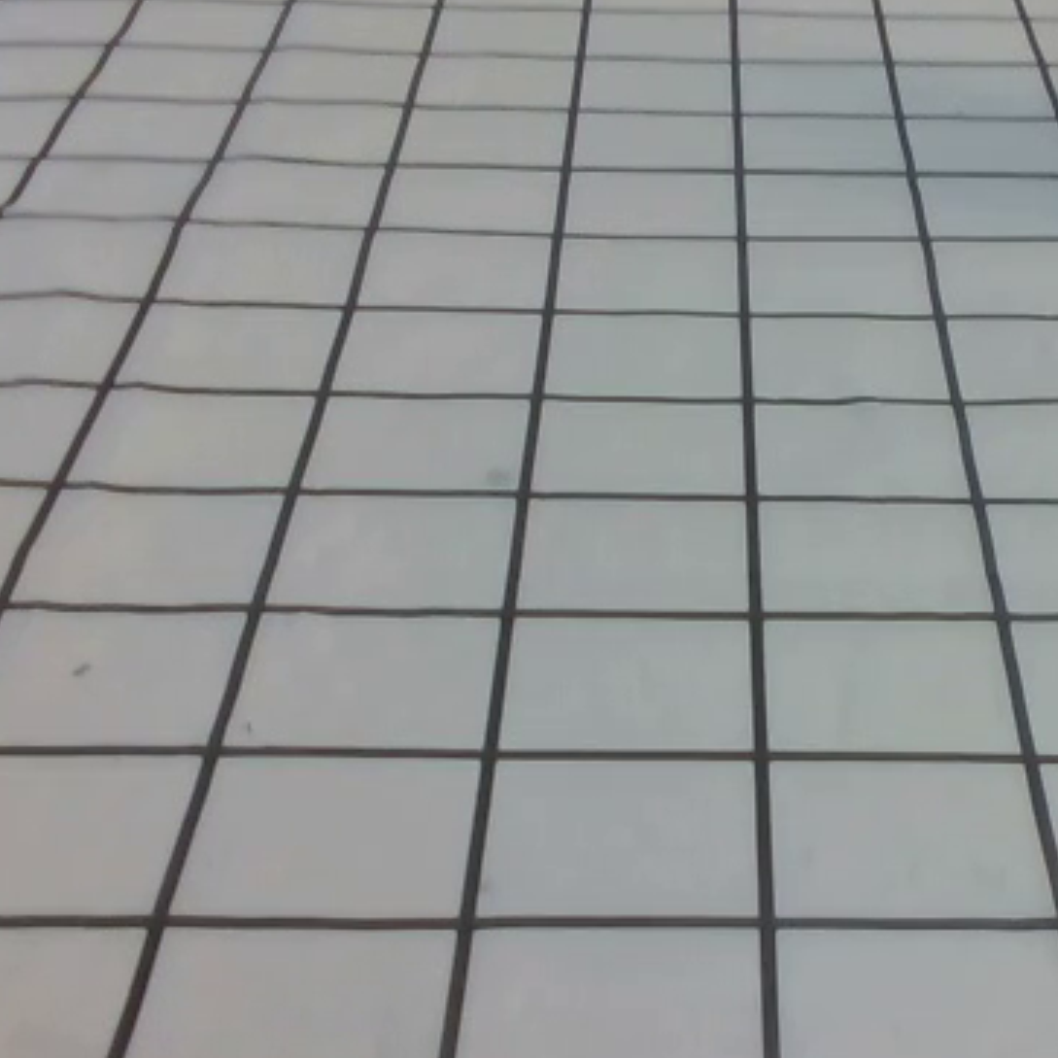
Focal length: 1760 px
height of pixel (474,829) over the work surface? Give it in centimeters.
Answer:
0.0 centimetres
